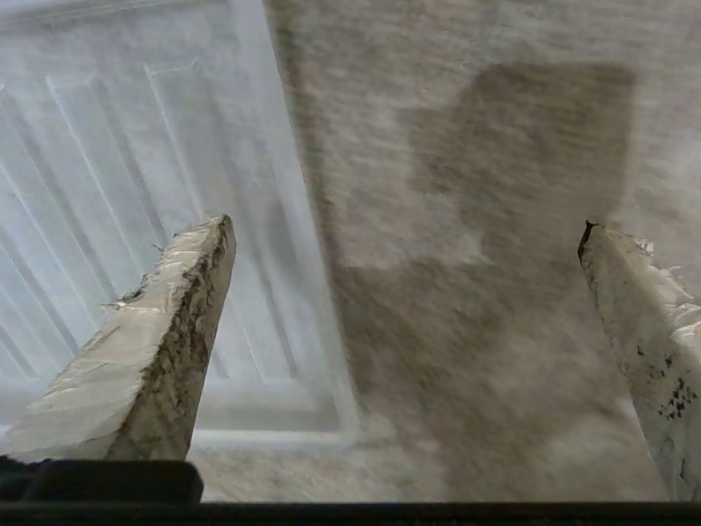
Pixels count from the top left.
Please tell me the depth of the spot at (493, 124) as seen from the camera.
About 131 millimetres.
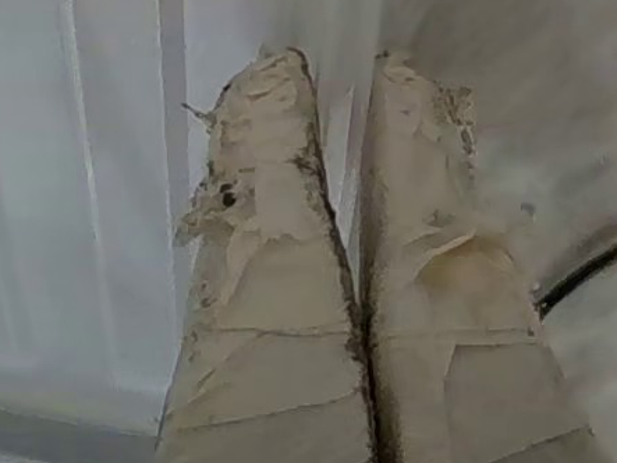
Please tell me the depth of the spot at (561, 84) as seen from the camera.
About 264 millimetres.
